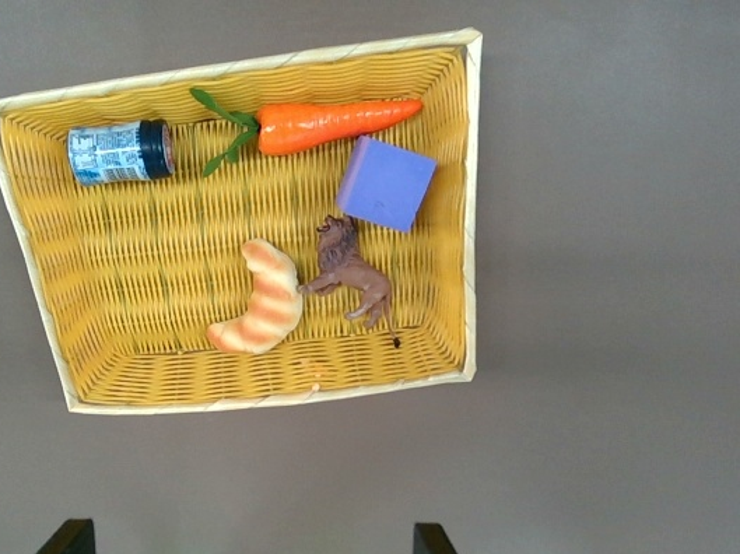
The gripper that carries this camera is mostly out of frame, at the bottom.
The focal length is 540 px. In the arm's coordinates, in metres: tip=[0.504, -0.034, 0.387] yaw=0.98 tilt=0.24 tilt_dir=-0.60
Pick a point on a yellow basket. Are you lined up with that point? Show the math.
Yellow basket: pixel (134, 262)
Going straight down, the gripper lands at: (280, 269)
Offset right in the picture ≈ -0.142 m
Offset up in the picture ≈ 0.000 m
Picture right, in the arm's axes = (cos(yaw), sin(yaw)) = (cos(0.98), sin(0.98)) = (0.557, 0.830)
Picture up, in the arm's axes = (-sin(yaw), cos(yaw)) = (-0.830, 0.557)
Move = offset right × picture right + offset up × picture up = -0.142 × (0.557, 0.830) + 0.000 × (-0.830, 0.557) = (-0.079, -0.118) m
New position = tip + move = (0.504, -0.034) + (-0.079, -0.118) = (0.425, -0.152) m
Distance to move = √((-0.079)² + (-0.118)²) = 0.142 m
Lined up (within 0.02 m)? 0.142 ≥ 0.02, so no
